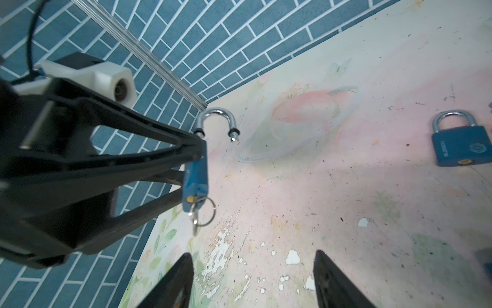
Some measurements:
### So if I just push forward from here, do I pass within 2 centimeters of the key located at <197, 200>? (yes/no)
No

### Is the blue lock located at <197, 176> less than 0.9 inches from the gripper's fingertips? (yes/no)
No

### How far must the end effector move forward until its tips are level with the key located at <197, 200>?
~1.1 inches

